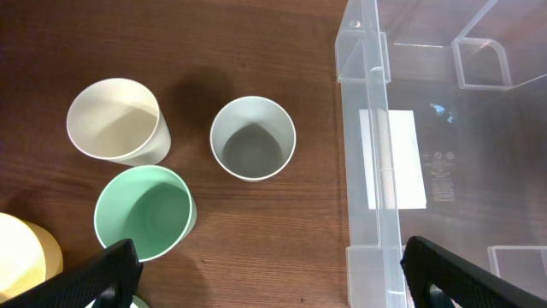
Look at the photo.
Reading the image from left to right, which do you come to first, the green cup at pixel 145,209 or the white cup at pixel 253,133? the green cup
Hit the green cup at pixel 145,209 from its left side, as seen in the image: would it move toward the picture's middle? yes
